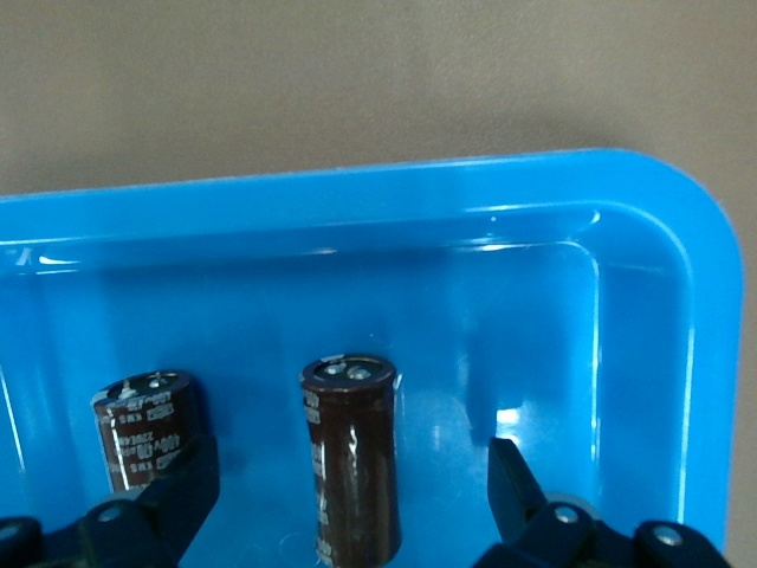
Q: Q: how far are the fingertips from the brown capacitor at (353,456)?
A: 3.4 centimeters
